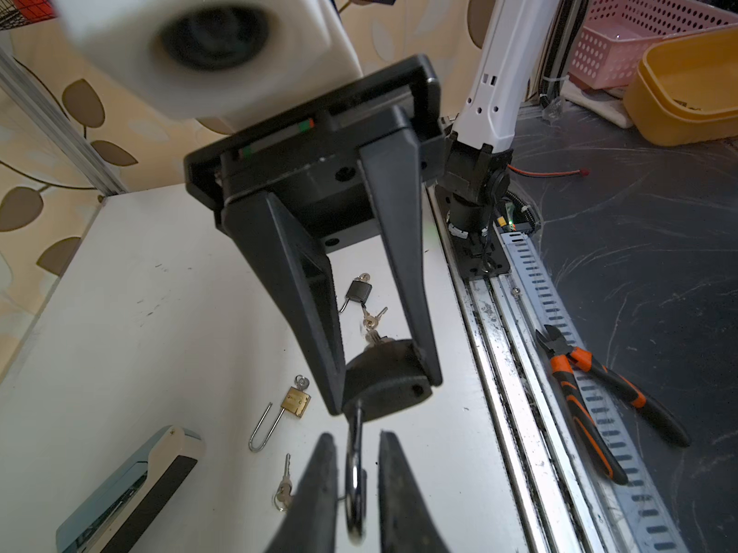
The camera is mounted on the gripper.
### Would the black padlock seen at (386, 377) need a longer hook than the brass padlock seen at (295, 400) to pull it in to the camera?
no

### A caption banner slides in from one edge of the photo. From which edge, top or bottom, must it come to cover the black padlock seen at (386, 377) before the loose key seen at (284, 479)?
top

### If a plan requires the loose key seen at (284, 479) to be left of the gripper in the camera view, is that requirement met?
yes

